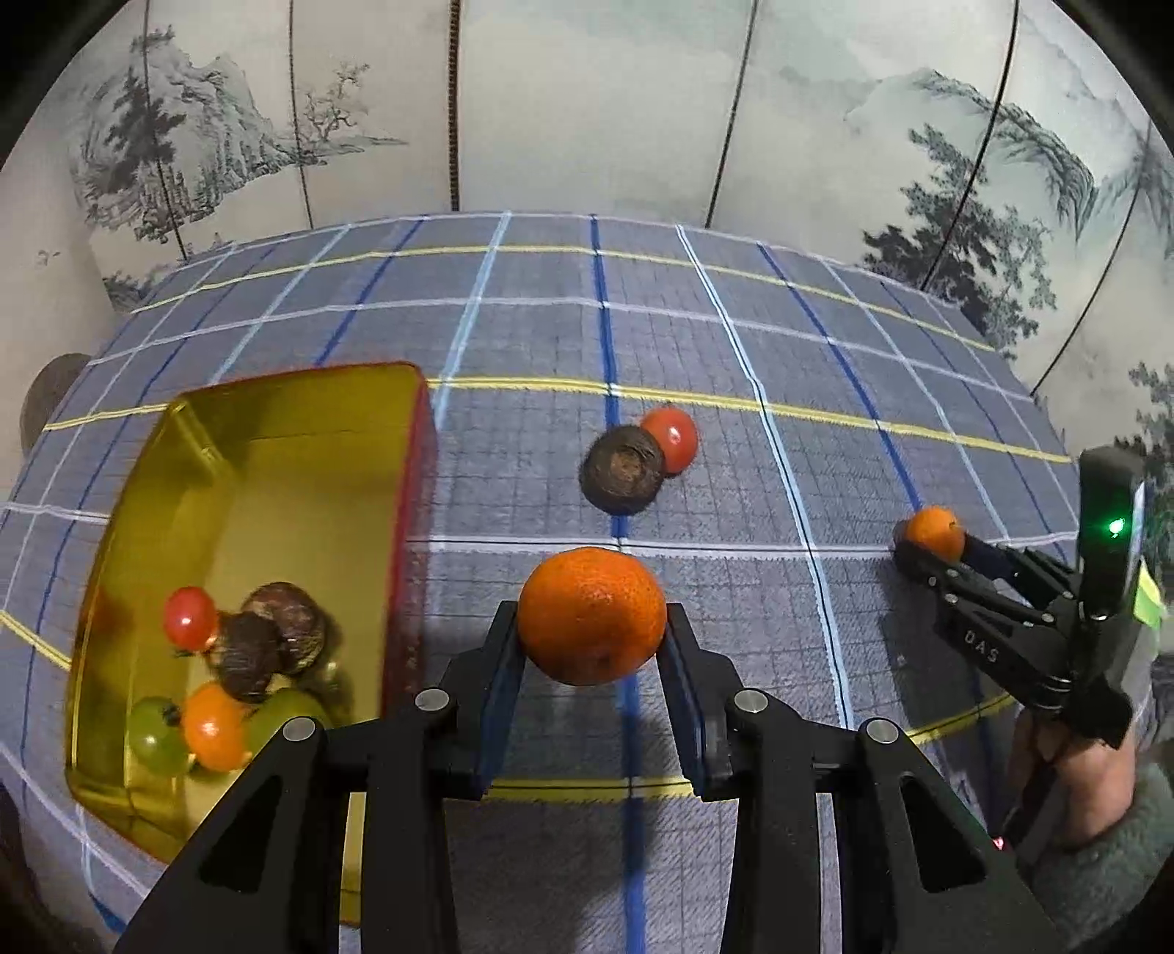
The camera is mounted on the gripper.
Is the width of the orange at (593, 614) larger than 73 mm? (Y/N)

N.

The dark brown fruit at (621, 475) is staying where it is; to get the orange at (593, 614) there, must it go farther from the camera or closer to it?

farther

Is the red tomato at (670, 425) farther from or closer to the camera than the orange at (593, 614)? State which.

farther

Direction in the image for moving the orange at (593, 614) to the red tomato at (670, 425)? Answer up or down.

up

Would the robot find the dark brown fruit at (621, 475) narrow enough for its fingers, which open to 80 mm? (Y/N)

Y.

